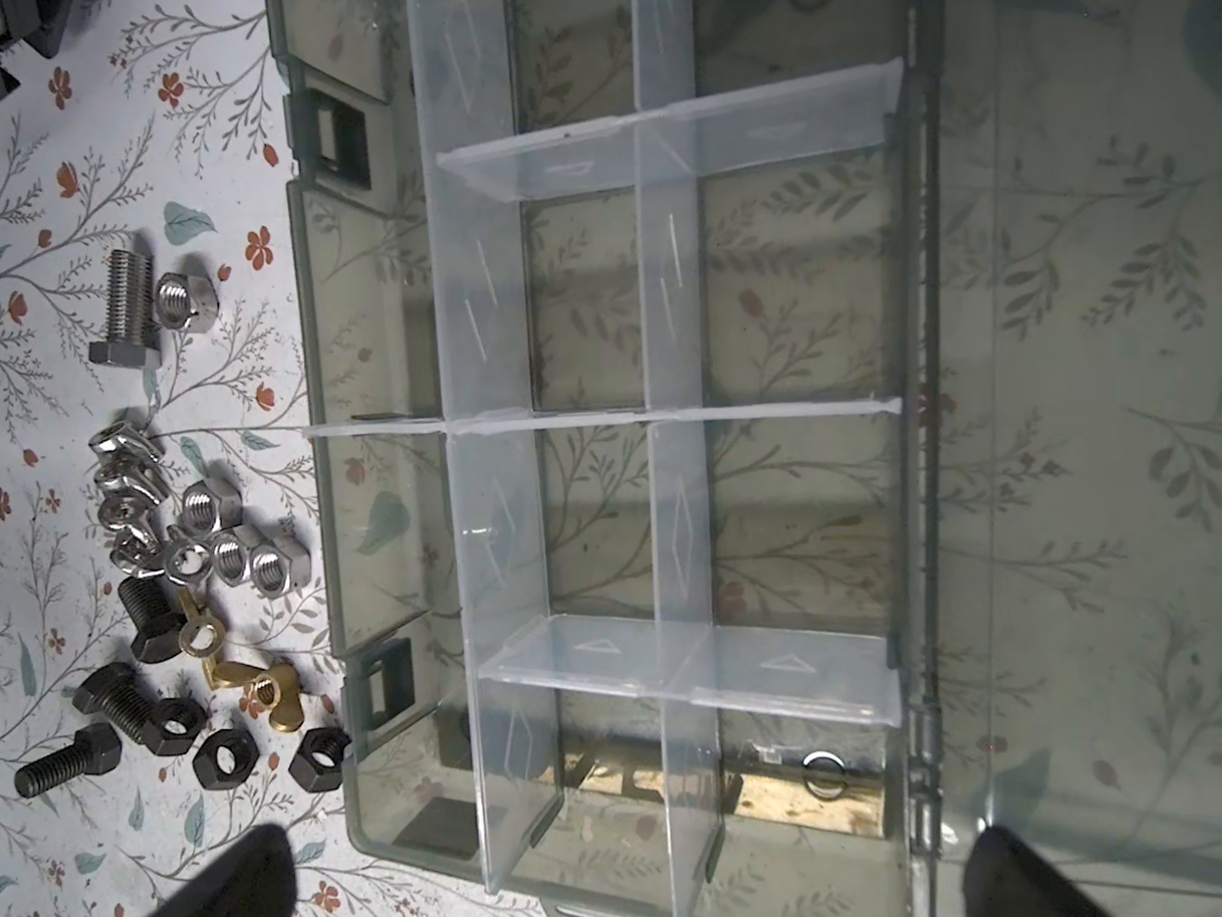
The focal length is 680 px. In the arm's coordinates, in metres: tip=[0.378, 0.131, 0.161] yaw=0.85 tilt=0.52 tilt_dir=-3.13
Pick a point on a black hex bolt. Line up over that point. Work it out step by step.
Black hex bolt: at (93, 753)
Spot straight below the gripper: (780, 593)
Gap right in the picture ≈ -0.357 m
Gap up in the picture ≈ -0.109 m
Picture right, in the arm's axes = (cos(yaw), sin(yaw)) = (cos(0.85), sin(0.85)) = (0.660, 0.751)
Picture up, in the arm's axes = (-sin(yaw), cos(yaw)) = (-0.751, 0.660)
Move = gap right * picture right + gap up * picture up = -0.357 * (0.660, 0.751) + (-0.109) * (-0.751, 0.660) = (-0.154, -0.340) m
New position = tip + move = (0.378, 0.131) + (-0.154, -0.340) = (0.224, -0.209) m
Distance to move = sqrt((-0.154)^2 + (-0.340)^2) = 0.373 m
Lined up already (within 0.02 m)? 0.373 >= 0.02, so no
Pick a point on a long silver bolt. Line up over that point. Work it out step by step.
Long silver bolt: at (127, 348)
Spot straight below the gripper: (780, 593)
Gap right in the picture ≈ -0.291 m
Gap up in the picture ≈ 0.087 m
Picture right, in the arm's axes = (cos(yaw), sin(yaw)) = (cos(0.85), sin(0.85)) = (0.660, 0.751)
Picture up, in the arm's axes = (-sin(yaw), cos(yaw)) = (-0.751, 0.660)
Move = gap right * picture right + gap up * picture up = -0.291 * (0.660, 0.751) + 0.087 * (-0.751, 0.660) = (-0.257, -0.161) m
New position = tip + move = (0.378, 0.131) + (-0.257, -0.161) = (0.121, -0.030) m
Distance to move = sqrt((-0.257)^2 + (-0.161)^2) = 0.303 m
Lined up already (within 0.02 m)? 0.303 >= 0.02, so no
